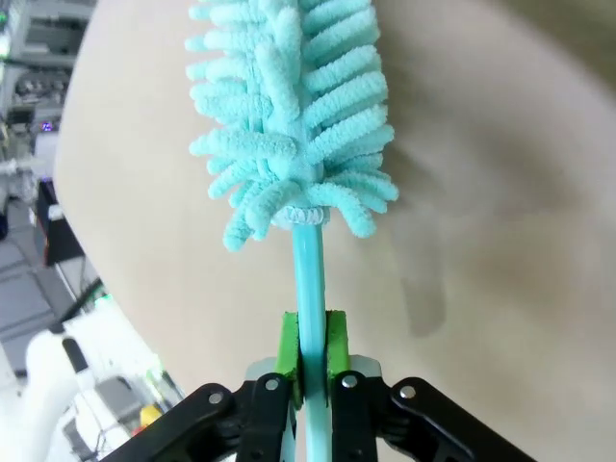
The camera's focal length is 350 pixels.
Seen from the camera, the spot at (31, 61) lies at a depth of 105 cm.
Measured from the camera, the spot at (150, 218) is 30 cm away.
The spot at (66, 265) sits 248 cm from the camera.
